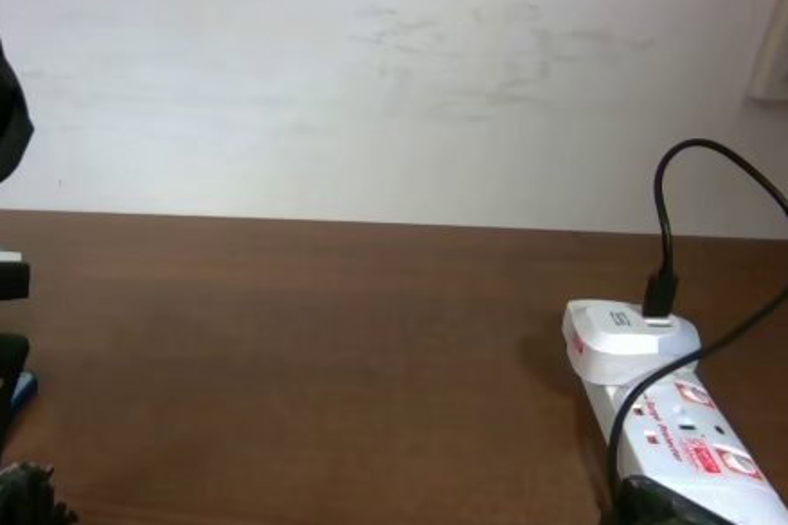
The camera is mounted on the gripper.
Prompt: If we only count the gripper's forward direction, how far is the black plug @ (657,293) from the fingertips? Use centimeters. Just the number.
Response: 24.2

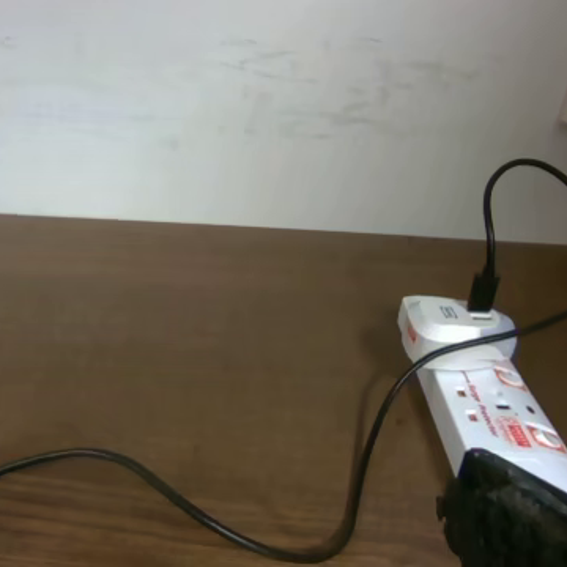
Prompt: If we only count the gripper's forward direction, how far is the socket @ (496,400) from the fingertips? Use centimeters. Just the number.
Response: 19.5

